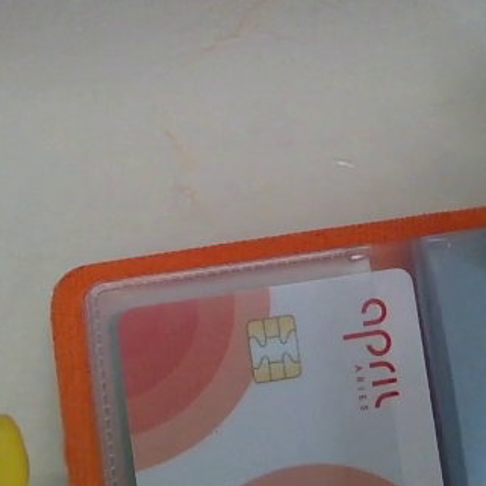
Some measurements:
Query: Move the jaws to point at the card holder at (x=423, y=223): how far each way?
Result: 2.4 centimeters to the right, 1.8 centimeters up.
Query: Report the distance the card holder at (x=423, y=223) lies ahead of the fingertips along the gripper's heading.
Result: 4.2 centimeters.
